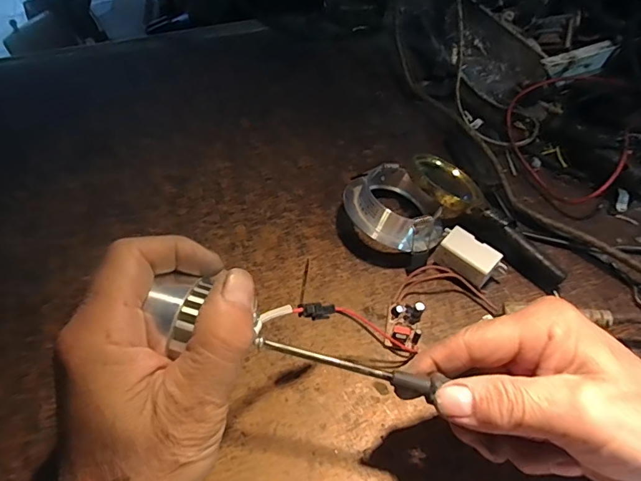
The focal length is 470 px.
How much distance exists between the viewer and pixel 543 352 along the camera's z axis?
0.22 metres

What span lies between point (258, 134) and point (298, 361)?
226 mm

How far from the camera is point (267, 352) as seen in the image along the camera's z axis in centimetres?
31.8

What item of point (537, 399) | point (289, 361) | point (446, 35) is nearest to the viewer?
point (537, 399)

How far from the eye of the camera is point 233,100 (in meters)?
0.48

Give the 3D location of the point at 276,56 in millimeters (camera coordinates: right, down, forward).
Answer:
(-50, -209, 532)

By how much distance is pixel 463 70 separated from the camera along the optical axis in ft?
1.66

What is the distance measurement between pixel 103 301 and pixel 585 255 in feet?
1.15

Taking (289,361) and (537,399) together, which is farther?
(289,361)

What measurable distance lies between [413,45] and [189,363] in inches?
18.72

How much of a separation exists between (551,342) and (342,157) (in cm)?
26.1

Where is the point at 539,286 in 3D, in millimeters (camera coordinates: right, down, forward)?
(166, 35, 354)

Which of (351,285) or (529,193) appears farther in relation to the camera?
(529,193)

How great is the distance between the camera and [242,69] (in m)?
0.52

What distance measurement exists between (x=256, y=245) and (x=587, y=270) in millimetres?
260

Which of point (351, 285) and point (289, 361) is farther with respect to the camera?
point (351, 285)

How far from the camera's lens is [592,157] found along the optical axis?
1.330 ft

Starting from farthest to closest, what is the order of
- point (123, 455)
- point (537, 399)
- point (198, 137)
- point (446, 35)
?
point (446, 35)
point (198, 137)
point (537, 399)
point (123, 455)

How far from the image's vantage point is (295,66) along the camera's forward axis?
20.14 inches

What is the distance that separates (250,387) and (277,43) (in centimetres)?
41.0

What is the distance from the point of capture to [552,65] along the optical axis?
18.28 inches

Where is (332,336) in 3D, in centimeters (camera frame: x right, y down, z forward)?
(0.8, 6.7, 32.8)

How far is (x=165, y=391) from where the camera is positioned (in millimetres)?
182
